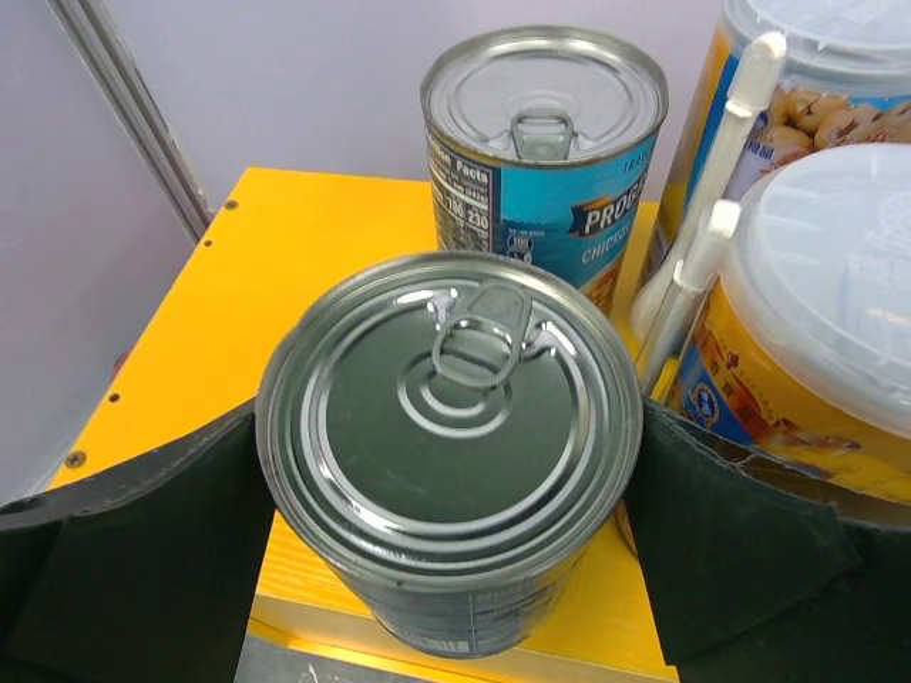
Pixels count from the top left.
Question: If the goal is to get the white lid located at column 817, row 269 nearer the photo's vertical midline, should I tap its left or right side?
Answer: right

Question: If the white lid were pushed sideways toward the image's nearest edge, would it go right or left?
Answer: right

